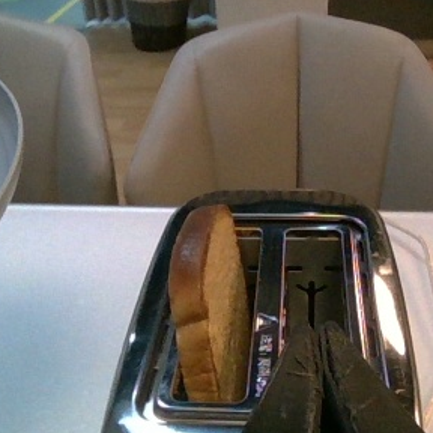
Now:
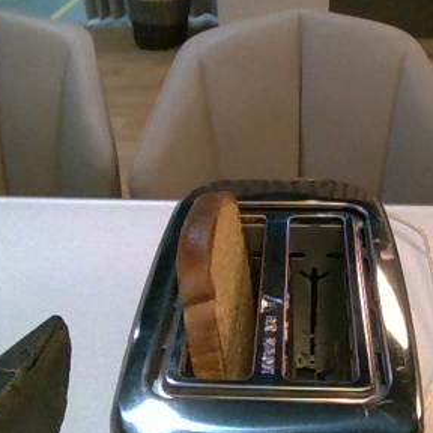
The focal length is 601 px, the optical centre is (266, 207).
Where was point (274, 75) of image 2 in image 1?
[272, 80]
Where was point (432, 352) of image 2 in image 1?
[431, 365]
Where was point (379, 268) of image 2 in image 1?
[377, 284]
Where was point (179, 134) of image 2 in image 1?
[176, 139]
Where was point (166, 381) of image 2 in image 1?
[157, 404]
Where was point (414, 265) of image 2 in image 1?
[413, 274]
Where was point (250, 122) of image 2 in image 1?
[247, 127]
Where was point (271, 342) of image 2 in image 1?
[266, 362]
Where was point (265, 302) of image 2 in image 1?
[260, 320]
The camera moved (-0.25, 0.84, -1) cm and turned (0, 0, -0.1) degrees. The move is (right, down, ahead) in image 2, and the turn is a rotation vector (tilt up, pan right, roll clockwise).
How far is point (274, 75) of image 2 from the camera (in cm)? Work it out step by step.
Same point in image 1: (272, 80)
Lens distortion: small
With the camera's turn undone = (272, 80) rotated by (0, 0, 0.1) degrees = (272, 80)
Disparity in y = 80 - 75 = 5 px, too small to triangulate
Depth by eye ≈ 90.5 cm
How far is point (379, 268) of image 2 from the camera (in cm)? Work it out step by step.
Same point in image 1: (377, 284)
Lens distortion: small
With the camera's turn undone = (377, 284) rotated by (0, 0, 0.1) degrees = (377, 284)
Disparity in y = 284 - 268 = 16 px
Pixels from centre = 284 - 207 = 77 px
Depth = (focal length × move down - pixels from centre × move ahead) / disparity = (601 × 0.84 - 77 × (-1)) / 16 = (504.84 - (-77)) / 16 = 581.84 / 16 = 36.4 cm
